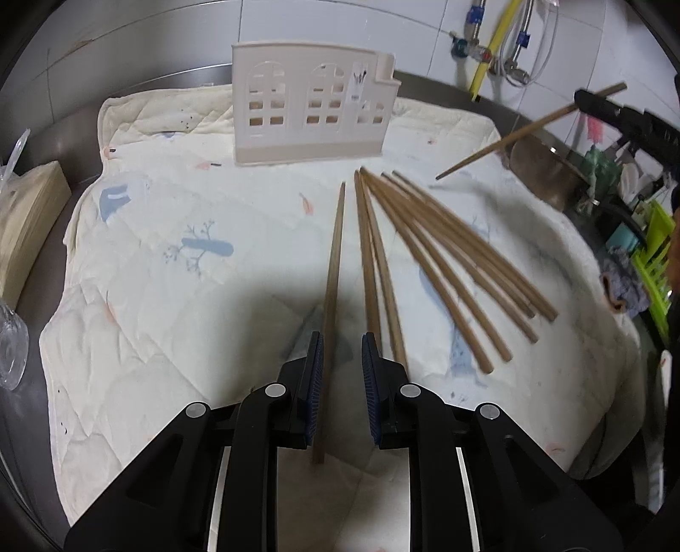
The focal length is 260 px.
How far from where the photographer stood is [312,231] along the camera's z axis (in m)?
0.209

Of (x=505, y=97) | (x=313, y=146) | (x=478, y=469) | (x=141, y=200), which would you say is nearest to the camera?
(x=478, y=469)

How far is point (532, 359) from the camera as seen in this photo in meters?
0.156

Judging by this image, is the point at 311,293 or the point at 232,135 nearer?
the point at 311,293

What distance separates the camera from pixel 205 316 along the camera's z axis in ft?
0.478

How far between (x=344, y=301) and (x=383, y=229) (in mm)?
85

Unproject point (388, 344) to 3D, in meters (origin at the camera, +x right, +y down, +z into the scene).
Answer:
(0.028, 0.043, 0.155)

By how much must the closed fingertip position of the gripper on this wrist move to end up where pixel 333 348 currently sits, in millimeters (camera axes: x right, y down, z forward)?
(-5, 8, 17)

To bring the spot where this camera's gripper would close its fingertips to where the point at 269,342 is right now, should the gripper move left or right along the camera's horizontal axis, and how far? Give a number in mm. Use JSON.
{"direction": "left", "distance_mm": 42}

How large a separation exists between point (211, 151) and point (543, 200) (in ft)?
1.740

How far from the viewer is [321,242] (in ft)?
0.665

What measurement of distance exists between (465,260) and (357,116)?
197mm

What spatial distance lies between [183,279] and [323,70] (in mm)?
228

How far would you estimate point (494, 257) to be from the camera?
8.74 inches

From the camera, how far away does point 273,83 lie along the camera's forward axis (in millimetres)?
198

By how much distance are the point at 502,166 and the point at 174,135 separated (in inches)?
22.23

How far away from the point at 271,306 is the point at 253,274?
0.094 ft

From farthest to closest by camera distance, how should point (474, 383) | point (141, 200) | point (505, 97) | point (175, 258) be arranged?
point (505, 97)
point (141, 200)
point (175, 258)
point (474, 383)

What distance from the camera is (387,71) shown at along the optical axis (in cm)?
25.4

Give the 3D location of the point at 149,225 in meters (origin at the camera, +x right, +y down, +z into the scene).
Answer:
(-0.172, -0.044, 0.185)

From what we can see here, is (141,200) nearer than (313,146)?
Yes

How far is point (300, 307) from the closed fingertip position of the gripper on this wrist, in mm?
44

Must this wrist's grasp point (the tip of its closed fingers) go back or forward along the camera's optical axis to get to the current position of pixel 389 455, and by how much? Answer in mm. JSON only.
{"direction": "back", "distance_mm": 19}

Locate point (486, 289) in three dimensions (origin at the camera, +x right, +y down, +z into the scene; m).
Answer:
(0.119, 0.012, 0.192)

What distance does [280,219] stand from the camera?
0.213 meters

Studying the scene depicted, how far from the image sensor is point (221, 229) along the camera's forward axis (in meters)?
0.194
